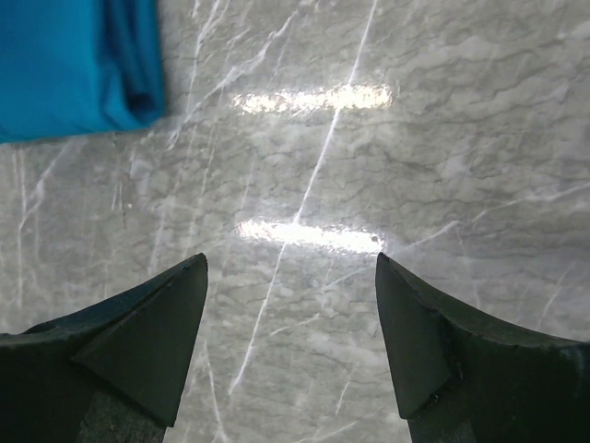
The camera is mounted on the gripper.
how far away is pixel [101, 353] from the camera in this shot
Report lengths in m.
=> about 0.072m
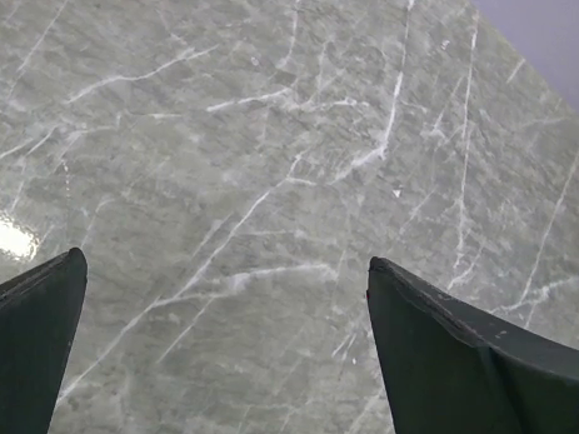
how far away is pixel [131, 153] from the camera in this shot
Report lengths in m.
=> about 0.327m
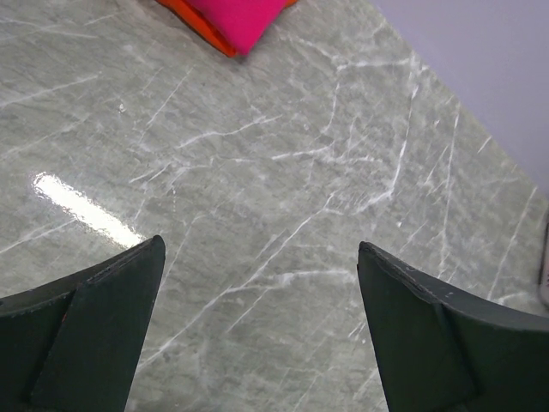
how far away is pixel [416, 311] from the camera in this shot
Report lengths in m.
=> about 0.088m
